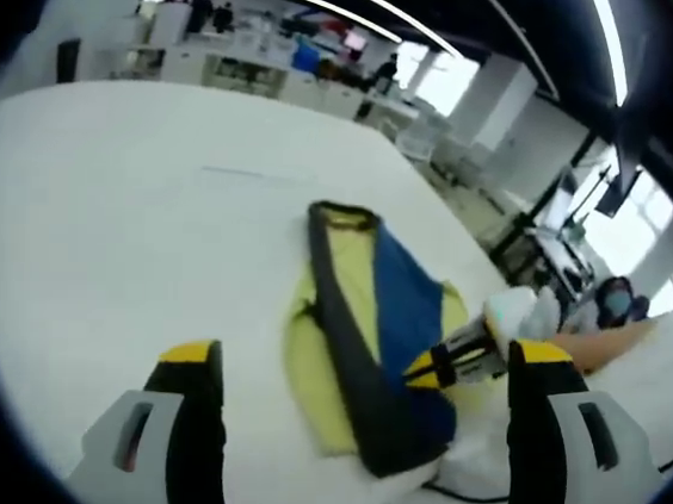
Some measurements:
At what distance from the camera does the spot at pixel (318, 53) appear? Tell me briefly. Approximately 184 centimetres.
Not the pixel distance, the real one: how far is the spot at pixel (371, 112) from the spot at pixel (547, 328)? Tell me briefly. I'd say 397 centimetres.
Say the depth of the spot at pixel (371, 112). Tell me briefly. Approximately 345 centimetres.
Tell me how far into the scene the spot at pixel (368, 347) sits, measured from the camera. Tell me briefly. It's about 31 centimetres away.
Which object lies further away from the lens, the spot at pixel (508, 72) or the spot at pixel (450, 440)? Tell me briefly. The spot at pixel (508, 72) is the farther one.
